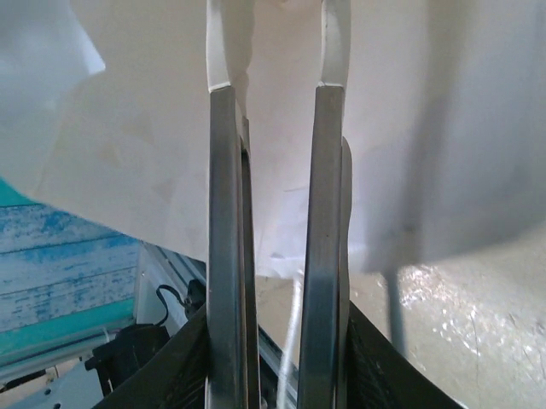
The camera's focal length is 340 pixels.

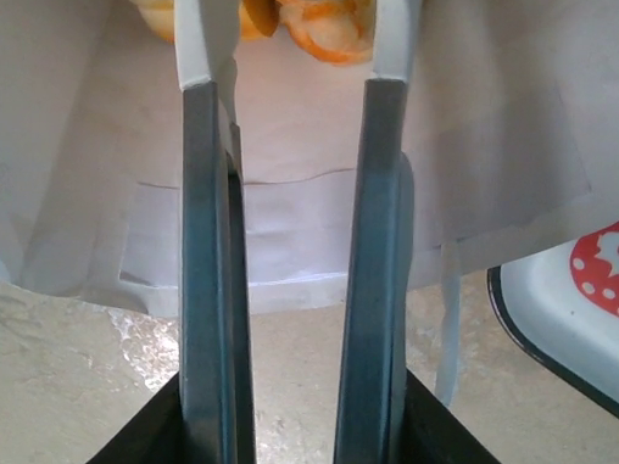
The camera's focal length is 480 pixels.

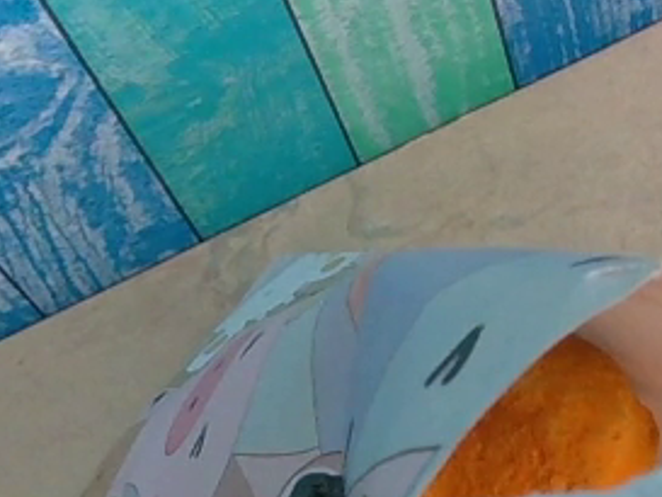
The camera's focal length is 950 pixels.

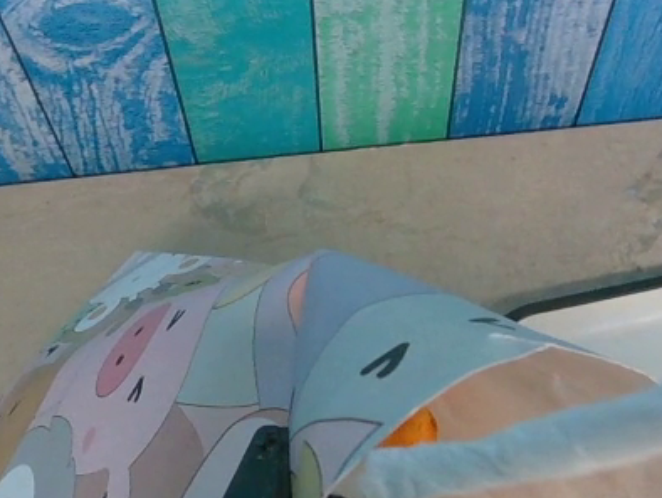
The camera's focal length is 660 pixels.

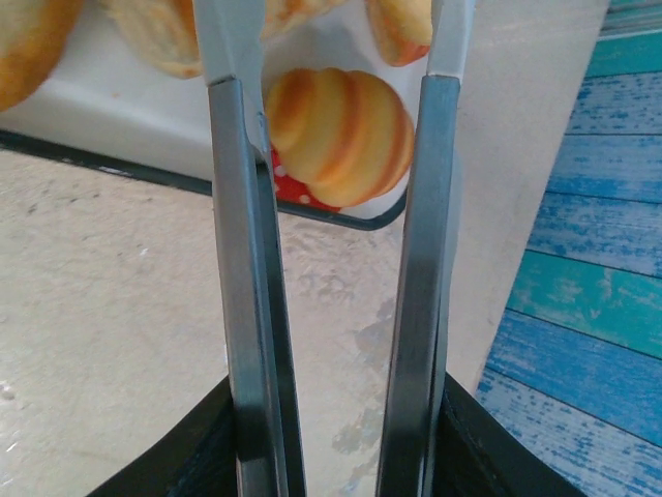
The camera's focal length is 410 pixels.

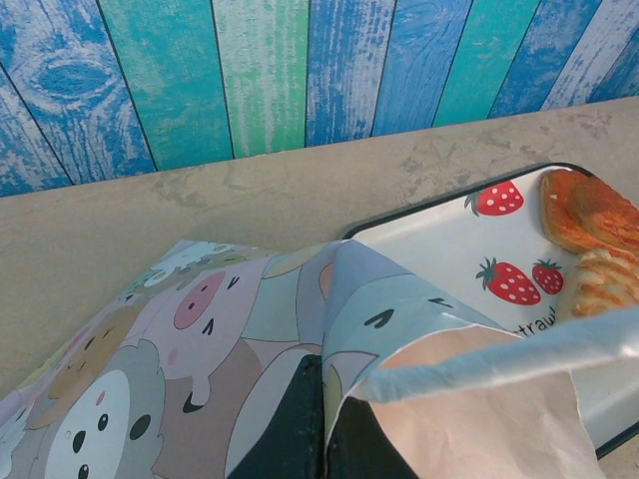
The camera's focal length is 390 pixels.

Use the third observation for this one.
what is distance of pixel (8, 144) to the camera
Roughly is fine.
44 centimetres
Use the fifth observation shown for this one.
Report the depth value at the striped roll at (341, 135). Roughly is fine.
19 centimetres
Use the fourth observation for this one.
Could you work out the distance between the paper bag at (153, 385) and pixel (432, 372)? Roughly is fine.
9 centimetres
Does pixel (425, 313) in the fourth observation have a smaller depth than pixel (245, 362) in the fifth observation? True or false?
false
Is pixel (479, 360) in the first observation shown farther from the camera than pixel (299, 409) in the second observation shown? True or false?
false
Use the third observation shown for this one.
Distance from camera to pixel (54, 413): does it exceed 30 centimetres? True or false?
true
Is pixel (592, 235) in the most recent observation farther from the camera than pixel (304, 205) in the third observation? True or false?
false
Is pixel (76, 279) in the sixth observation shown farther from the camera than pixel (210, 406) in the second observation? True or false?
true
